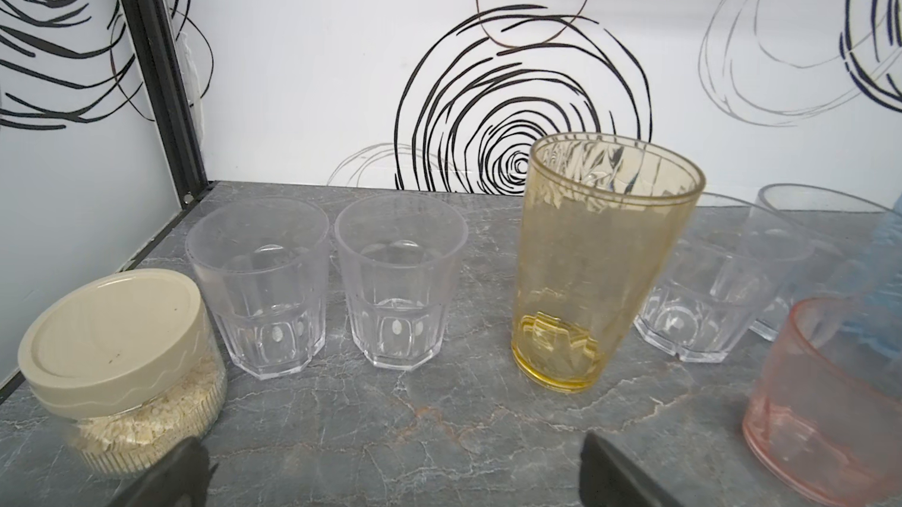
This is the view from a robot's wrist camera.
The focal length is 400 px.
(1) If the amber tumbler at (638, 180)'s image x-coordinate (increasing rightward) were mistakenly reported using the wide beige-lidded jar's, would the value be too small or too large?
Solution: too small
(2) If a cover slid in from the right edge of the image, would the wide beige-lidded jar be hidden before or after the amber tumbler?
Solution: after
